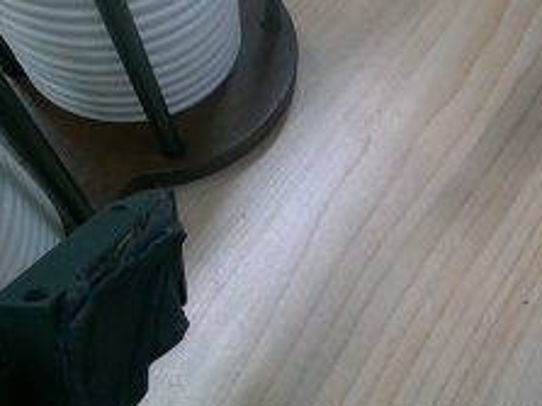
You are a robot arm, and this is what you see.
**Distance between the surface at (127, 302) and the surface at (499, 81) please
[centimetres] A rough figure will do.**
Around 18 centimetres, point to point.

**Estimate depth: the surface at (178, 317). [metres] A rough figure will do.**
The depth is 0.10 metres.

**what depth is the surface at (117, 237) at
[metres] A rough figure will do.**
I'd say 0.08 metres.

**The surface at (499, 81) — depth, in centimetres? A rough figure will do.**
21 centimetres or so.

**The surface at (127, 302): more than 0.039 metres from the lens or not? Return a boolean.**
True

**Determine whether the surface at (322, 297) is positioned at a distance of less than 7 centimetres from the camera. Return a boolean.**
False

